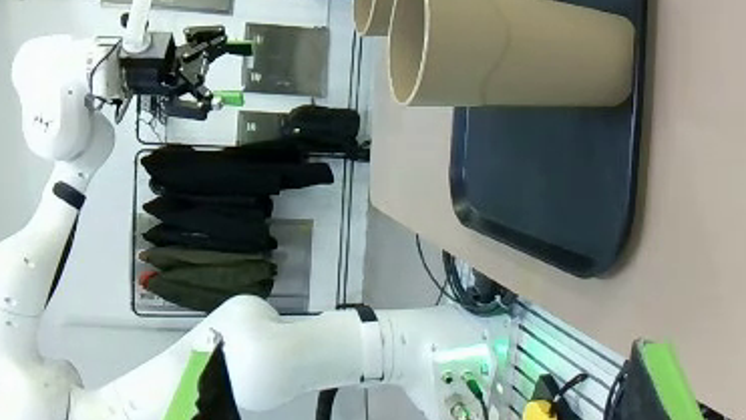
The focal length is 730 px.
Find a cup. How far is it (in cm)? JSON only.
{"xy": [471, 45], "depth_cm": 43.2}
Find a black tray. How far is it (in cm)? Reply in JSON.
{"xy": [541, 175], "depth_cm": 61.5}
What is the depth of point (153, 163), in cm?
385.6
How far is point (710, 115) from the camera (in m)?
0.409
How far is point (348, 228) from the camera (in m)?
4.303
